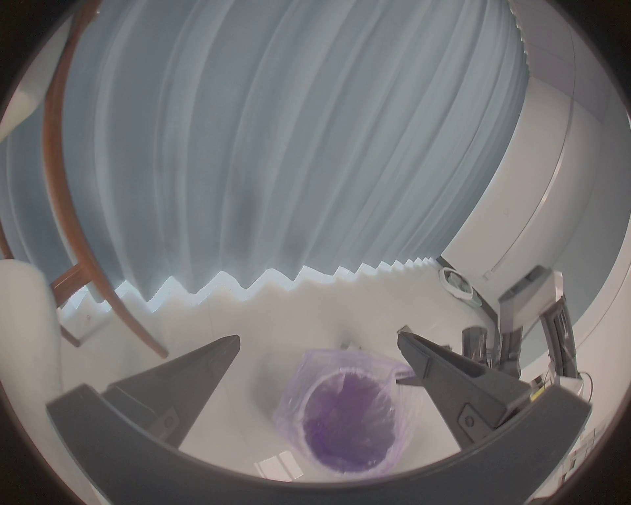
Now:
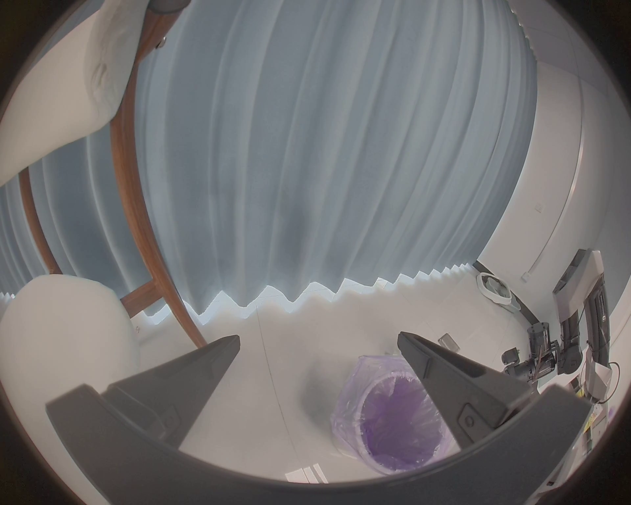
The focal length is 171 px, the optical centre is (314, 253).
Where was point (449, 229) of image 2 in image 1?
[414, 223]
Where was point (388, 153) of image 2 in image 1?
[353, 135]
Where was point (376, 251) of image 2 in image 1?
[336, 239]
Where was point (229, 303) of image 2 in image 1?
[178, 289]
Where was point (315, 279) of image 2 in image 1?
[272, 266]
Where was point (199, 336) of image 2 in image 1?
[138, 325]
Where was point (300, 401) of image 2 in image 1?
[251, 394]
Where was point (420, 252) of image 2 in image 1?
[383, 243]
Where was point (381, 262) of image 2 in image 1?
[342, 251]
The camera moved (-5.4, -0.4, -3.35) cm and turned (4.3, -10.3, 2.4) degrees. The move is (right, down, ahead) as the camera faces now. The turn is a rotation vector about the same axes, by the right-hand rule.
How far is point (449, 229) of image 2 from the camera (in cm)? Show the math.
Match in image 1: (414, 223)
Lens distortion: too large to triangulate
Estimated depth ~ 91.0 cm
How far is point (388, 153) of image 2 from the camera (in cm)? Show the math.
Match in image 1: (353, 135)
Lens distortion: too large to triangulate
Estimated depth ~ 46.1 cm
